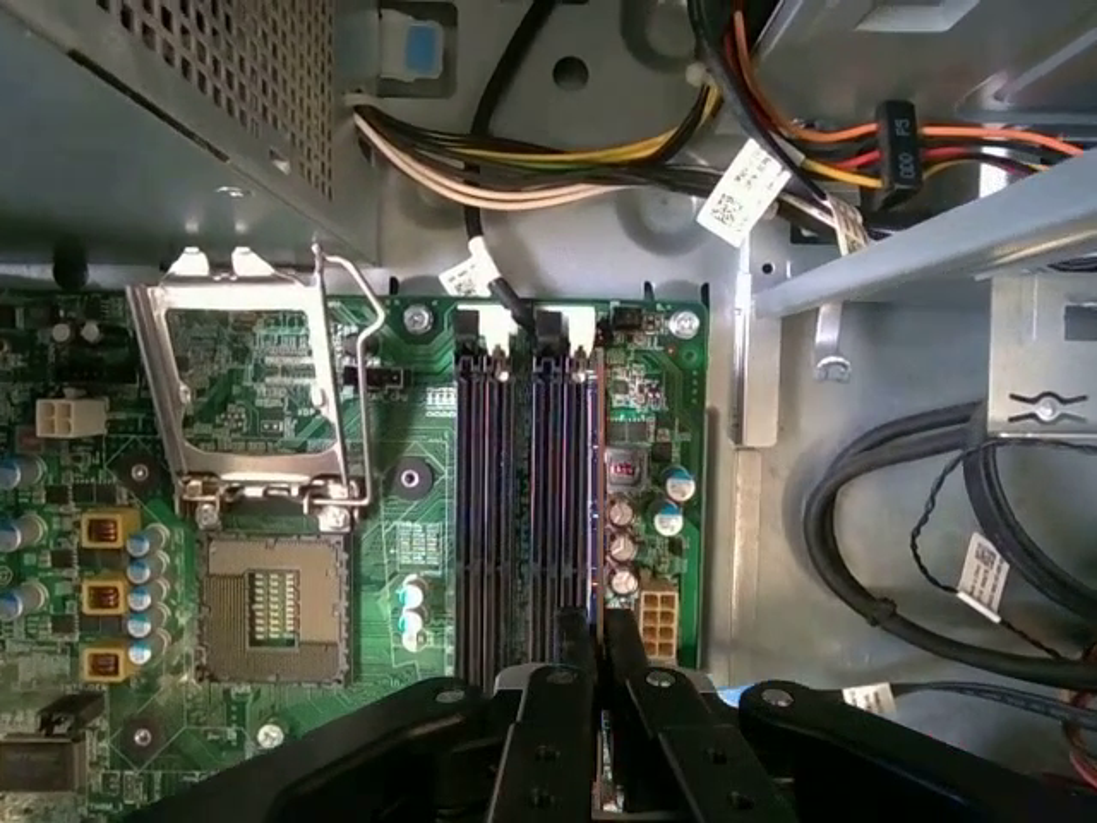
**With zero at the image's left edge, would a horizontal ruler reading at the ram exceed one at the open processor socket?
[A] no
[B] yes**
B

**After rotating the image a quarter turn to the left, would the ram sit above or below the open processor socket?
[A] above
[B] below**
A

